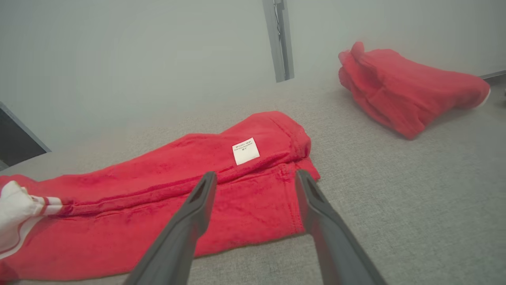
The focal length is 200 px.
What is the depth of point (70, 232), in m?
0.187
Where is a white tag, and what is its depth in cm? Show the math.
Location: (245, 149)
Endpoints: (234, 156), (256, 146)
Span in the image = √((256 - 234)² + (156 - 146)²) = 24 px
Physical span ≈ 2.5 cm
Depth = focal length · physical span / span in the image = 200 · 2.5 / 24 = 20.8 cm
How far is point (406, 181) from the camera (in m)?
0.169
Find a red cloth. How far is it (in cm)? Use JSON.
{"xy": [404, 91], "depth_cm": 19.2}
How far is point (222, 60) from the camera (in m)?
0.641
